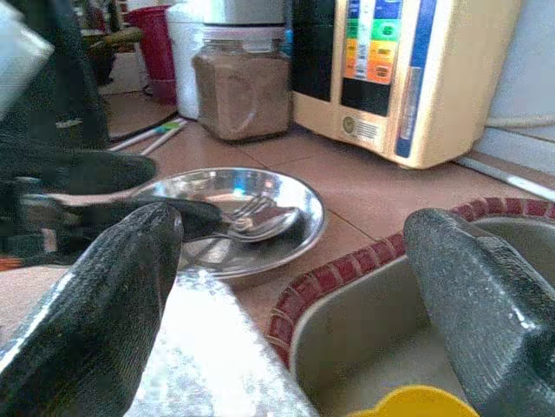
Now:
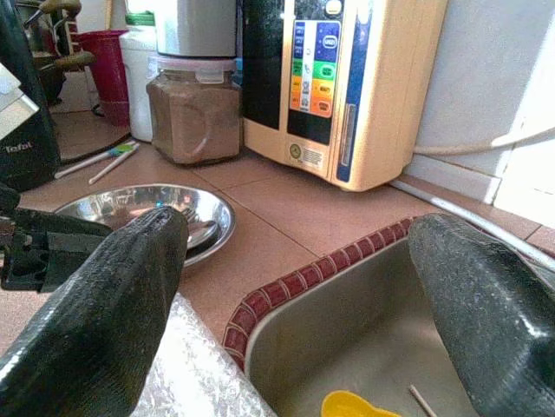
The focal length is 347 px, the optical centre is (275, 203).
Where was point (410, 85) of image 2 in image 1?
[488, 43]
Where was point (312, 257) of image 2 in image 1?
[368, 240]
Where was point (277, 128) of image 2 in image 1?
[328, 99]
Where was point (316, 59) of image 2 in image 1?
[376, 17]
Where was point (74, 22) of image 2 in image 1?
[125, 1]
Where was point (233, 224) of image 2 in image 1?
hidden
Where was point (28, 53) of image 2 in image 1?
[76, 31]
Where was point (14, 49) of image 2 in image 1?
[63, 27]
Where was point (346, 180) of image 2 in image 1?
[406, 156]
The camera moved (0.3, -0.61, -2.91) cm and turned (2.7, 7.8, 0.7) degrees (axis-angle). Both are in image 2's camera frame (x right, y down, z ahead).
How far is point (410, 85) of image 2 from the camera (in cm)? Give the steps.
Match in image 1: (488, 43)
Lens distortion: small
With the camera's turn undone = (488, 43) rotated by (-2.7, -7.8, -0.7) degrees = (423, 70)
Disparity in y = 70 - 85 = -15 px
Pixels from centre = 70 - 203 = -133 px
Depth = (focal length * move down - pixels from centre * move ahead) / disparity = (347 * (-0.61) - (-133) * (-2.91)) / (-15) = (-211.67 - 387.03) / (-15) = -598.7 / (-15) = 39.9 cm
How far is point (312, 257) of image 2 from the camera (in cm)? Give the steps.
Match in image 1: (368, 240)
Lens distortion: small
With the camera's turn undone = (368, 240) rotated by (-2.7, -7.8, -0.7) degrees = (320, 255)
Disparity in x = 320 - 312 = 8 px, too small to triangulate
Depth ~ 32.3 cm
